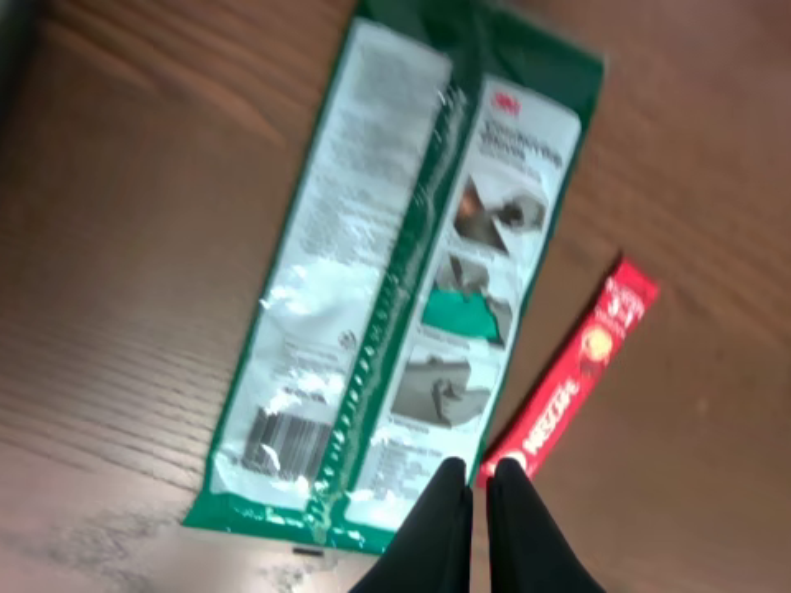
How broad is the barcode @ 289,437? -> Approximately 3.5 centimeters.
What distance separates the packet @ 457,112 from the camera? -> Approximately 27.3 centimeters.
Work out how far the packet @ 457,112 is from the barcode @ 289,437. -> Approximately 18.2 centimeters.
